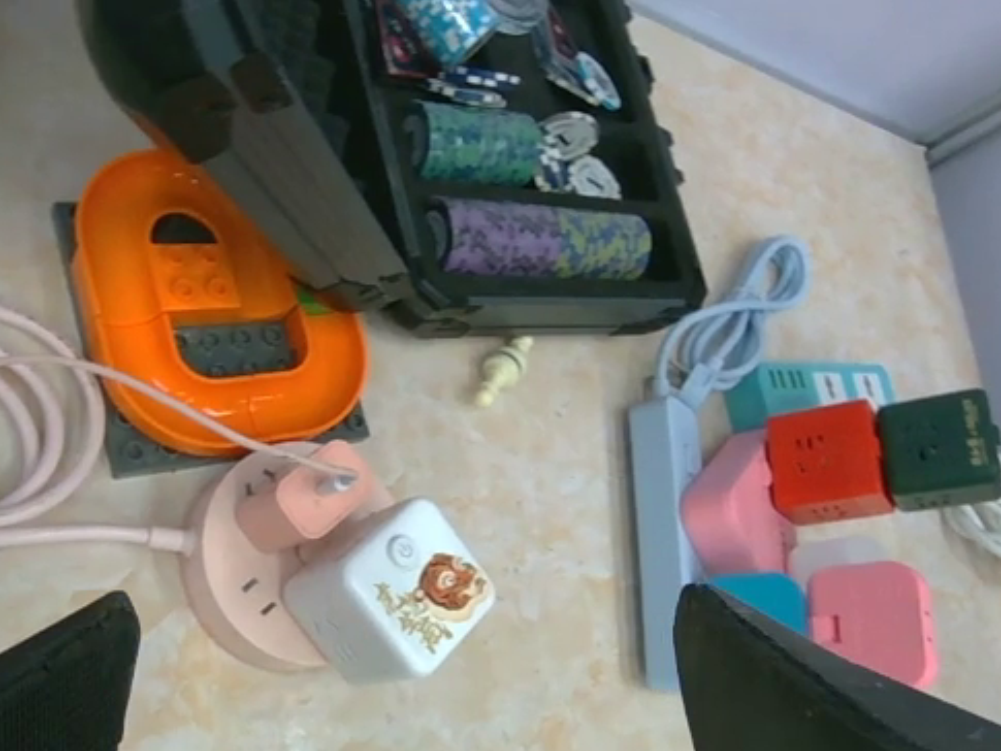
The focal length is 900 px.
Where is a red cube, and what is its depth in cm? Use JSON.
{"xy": [826, 461], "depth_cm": 52.5}
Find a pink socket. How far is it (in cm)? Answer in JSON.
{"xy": [223, 584], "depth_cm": 36.8}
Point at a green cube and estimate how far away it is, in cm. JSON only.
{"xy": [938, 446], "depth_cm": 49.5}
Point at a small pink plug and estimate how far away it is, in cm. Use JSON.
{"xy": [302, 494], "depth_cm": 34.8}
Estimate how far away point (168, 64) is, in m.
0.231
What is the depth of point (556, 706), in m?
0.477
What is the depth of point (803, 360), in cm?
67.8
